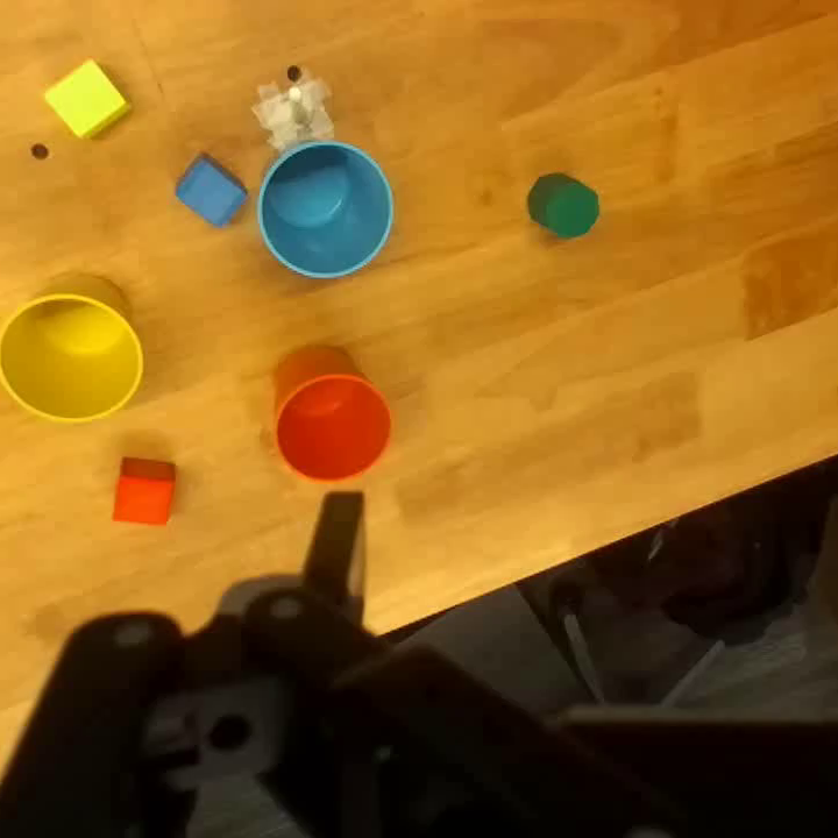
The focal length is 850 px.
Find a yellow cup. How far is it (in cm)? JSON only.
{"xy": [68, 350], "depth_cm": 56.3}
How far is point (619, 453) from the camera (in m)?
0.72
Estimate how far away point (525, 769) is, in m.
0.08
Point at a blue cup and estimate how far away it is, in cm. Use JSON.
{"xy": [326, 211], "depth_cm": 56.7}
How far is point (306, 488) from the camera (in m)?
0.66
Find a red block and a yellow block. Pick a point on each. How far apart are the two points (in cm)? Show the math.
Red block: pixel (144, 481), depth ≈ 58.8 cm
Yellow block: pixel (83, 97), depth ≈ 48.0 cm
Offset in the image plane ≈ 22.3 cm
Depth offset = 58.8 - 48.0 = 10.8 cm
Straight-line distance = √(offset in the image plane² + depth offset²) = √(22.3² + 10.8²) = 24.8 cm
